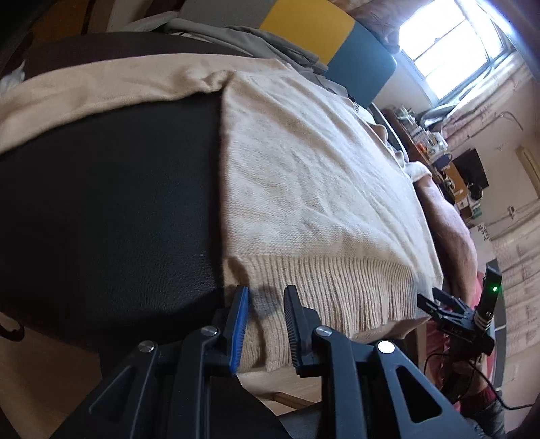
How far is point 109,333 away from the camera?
82 mm

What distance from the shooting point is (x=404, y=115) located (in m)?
1.106

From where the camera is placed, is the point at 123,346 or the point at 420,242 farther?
the point at 420,242

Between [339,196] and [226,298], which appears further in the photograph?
[339,196]

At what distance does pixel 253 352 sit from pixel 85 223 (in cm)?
13.3

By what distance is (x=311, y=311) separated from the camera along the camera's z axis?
0.315 feet

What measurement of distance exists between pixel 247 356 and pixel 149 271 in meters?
0.077

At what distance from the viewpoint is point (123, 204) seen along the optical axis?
0.372 feet

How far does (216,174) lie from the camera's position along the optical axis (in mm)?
157

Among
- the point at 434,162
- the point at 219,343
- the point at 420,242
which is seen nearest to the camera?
the point at 219,343

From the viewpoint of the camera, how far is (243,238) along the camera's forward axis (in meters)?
0.137

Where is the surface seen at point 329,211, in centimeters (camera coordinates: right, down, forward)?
(6.0, -2.3, 18.8)

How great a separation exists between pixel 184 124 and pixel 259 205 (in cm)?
10.9

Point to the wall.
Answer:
[511,188]

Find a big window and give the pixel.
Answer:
[452, 50]

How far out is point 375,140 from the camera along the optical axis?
0.407 m

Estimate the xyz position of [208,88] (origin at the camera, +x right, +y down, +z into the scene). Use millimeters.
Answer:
(-67, -174, 194)

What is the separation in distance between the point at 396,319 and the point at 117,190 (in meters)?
0.284

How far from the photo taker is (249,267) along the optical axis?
0.426ft
